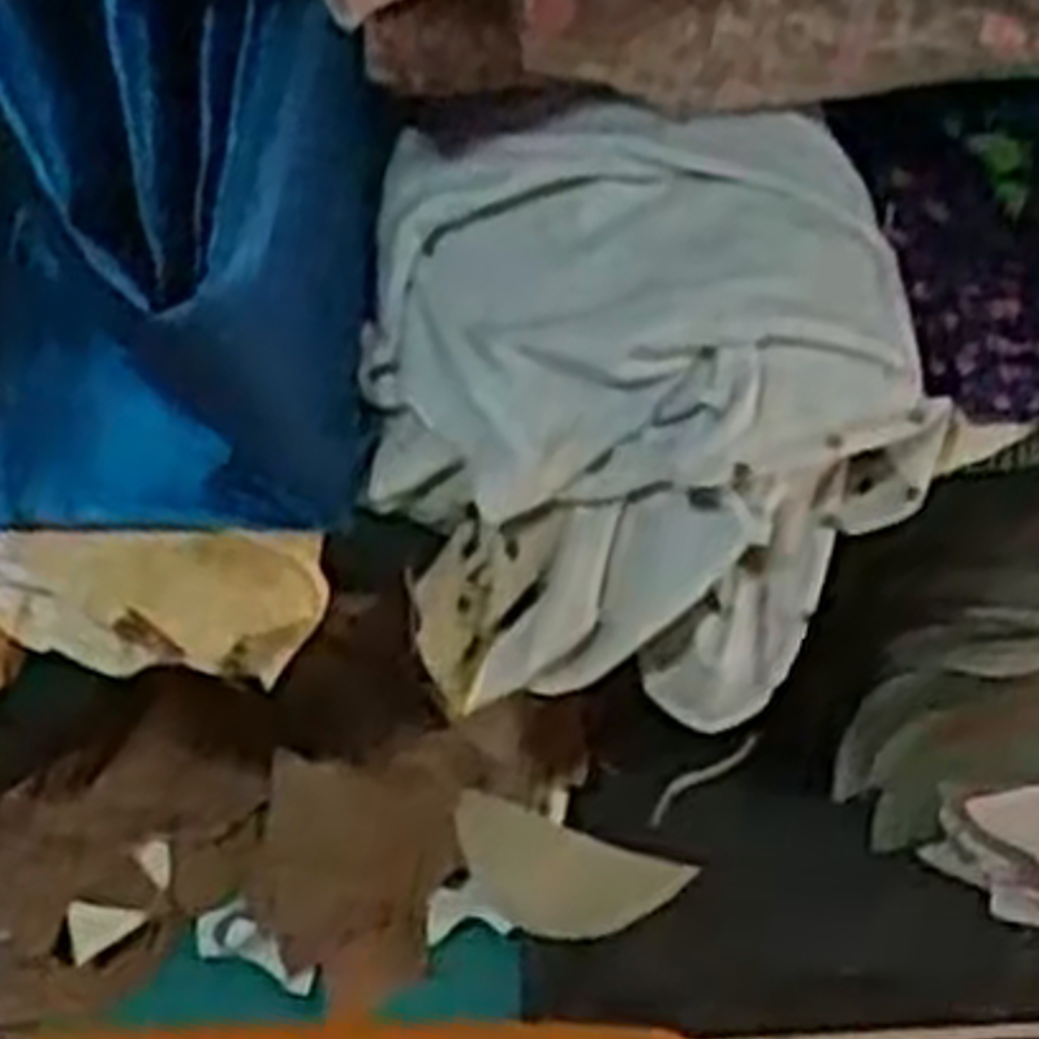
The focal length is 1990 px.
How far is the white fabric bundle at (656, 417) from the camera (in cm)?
68.7
